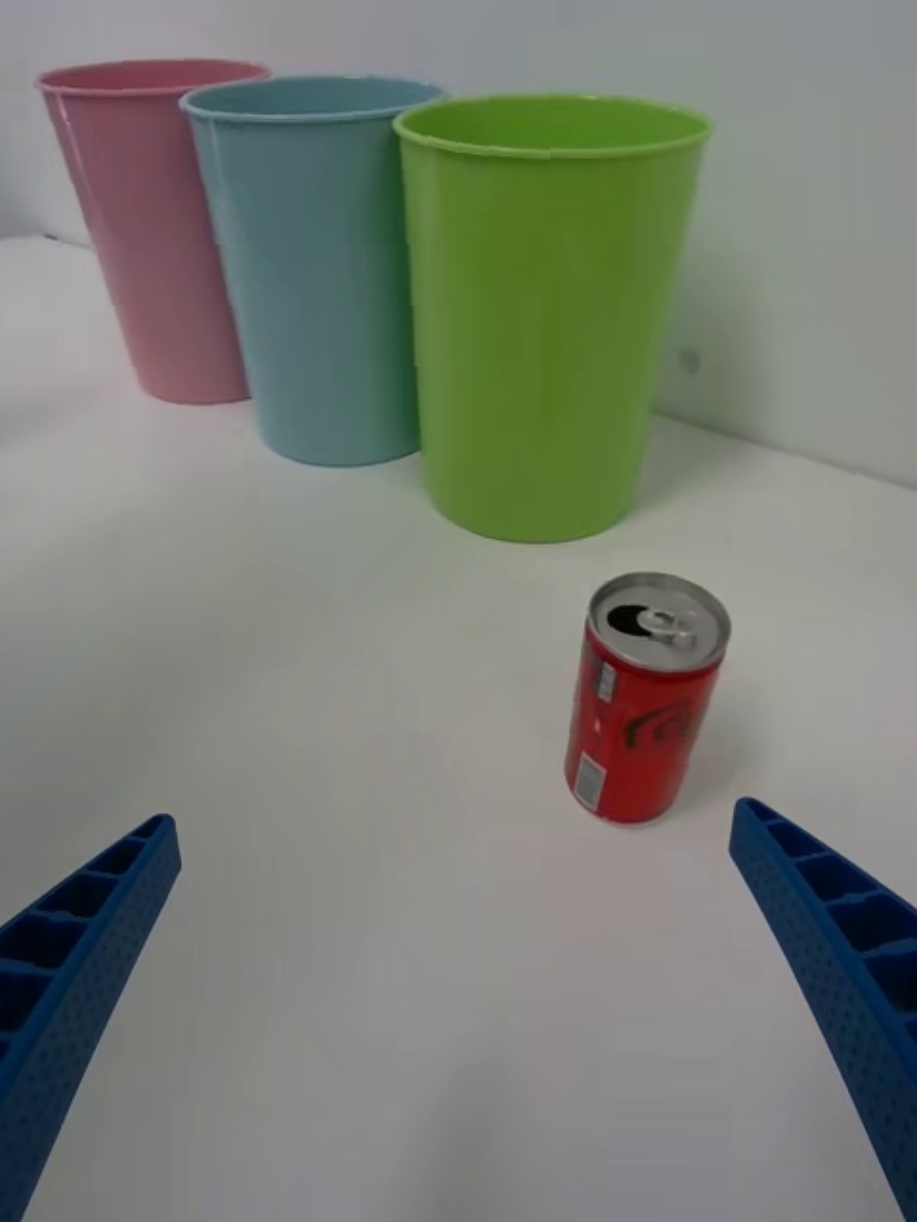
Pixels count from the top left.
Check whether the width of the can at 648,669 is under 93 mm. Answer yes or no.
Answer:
Yes
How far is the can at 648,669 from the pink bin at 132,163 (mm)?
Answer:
495 mm
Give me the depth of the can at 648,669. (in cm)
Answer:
26.2 cm
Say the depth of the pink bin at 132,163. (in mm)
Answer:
502 mm
